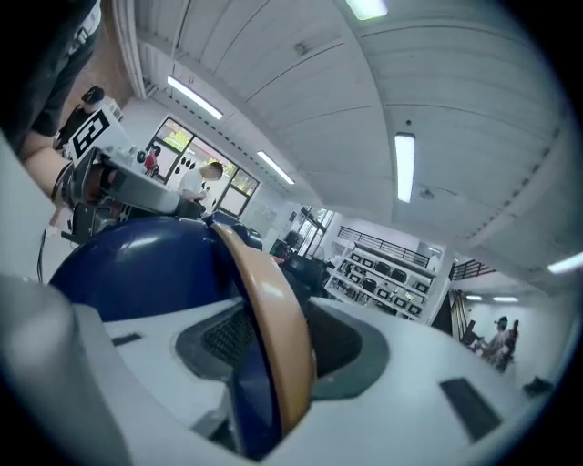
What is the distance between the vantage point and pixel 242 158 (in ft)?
12.438

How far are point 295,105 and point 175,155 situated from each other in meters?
3.303

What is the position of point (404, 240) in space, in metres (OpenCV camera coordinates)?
(6.465, 0.516, 6.030)

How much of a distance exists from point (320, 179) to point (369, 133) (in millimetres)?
1789

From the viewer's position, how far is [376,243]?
6.880 m

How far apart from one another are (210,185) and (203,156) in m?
0.875

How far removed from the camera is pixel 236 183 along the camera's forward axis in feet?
13.766

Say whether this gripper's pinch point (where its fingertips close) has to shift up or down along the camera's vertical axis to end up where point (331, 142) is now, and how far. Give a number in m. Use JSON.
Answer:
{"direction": "up", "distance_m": 1.446}

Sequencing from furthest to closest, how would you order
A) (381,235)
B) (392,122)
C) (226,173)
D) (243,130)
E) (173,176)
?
1. (381,235)
2. (226,173)
3. (173,176)
4. (243,130)
5. (392,122)

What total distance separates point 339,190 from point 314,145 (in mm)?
1364

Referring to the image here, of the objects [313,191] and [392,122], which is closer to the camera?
[392,122]

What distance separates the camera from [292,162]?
9.272 ft

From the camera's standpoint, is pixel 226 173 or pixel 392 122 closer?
pixel 392 122

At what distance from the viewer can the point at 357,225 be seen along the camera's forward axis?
7483mm

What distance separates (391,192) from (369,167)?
25.71 inches

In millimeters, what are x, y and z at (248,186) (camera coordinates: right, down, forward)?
(-1211, -1532, 4468)

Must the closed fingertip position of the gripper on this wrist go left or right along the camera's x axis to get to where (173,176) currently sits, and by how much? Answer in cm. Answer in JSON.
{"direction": "left", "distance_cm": 297.1}

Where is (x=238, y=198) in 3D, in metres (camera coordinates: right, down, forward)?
(-1.535, -1.088, 4.435)

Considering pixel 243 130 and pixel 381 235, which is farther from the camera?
pixel 381 235

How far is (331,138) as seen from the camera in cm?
180.5

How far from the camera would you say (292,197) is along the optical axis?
196.34 inches

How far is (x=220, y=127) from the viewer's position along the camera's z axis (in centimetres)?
277.8

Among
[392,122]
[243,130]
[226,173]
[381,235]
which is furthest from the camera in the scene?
[381,235]

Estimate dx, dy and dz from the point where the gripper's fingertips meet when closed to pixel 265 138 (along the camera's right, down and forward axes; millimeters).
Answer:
(-346, -1835, 2243)

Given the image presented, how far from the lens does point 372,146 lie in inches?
59.19

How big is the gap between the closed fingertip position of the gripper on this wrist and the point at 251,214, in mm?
4736

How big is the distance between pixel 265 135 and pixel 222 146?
183.0cm
